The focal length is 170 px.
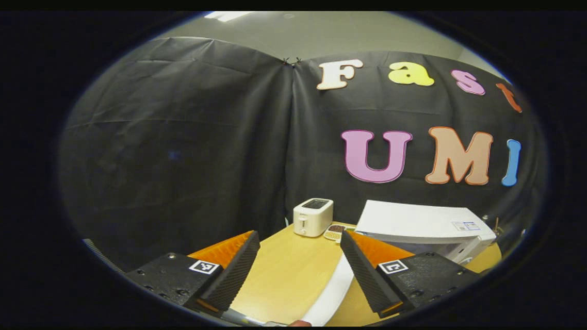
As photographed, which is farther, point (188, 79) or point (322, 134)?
point (322, 134)

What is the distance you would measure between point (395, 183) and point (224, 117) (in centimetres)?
81.2

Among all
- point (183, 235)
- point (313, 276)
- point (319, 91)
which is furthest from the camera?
point (319, 91)

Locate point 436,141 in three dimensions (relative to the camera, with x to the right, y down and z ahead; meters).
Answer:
(0.594, -0.121, 0.490)

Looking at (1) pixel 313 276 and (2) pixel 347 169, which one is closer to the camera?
(1) pixel 313 276

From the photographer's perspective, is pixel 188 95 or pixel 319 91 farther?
pixel 319 91

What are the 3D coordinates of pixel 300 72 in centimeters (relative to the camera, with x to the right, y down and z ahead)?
(3.6, -60.7, 81.2)

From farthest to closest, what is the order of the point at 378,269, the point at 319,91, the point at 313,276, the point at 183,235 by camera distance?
the point at 319,91 > the point at 183,235 > the point at 313,276 > the point at 378,269

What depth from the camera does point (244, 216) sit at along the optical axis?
0.767m

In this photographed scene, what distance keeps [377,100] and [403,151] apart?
0.918 ft

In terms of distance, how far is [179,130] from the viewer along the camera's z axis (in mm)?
522

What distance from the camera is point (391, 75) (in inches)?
21.95

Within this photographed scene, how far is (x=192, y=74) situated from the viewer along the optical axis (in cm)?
49.9

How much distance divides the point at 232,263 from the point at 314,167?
0.756 m

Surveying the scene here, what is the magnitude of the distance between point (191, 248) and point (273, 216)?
19.99 inches

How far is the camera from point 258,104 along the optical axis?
75.9cm

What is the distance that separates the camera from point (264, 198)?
853 mm

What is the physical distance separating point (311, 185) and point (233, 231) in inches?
18.83

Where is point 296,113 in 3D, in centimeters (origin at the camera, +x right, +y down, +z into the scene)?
(1.4, -32.4, 87.5)

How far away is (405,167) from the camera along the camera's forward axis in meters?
0.580

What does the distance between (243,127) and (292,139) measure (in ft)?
0.937

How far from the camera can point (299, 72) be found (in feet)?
2.679

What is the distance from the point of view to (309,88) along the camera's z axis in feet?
2.607
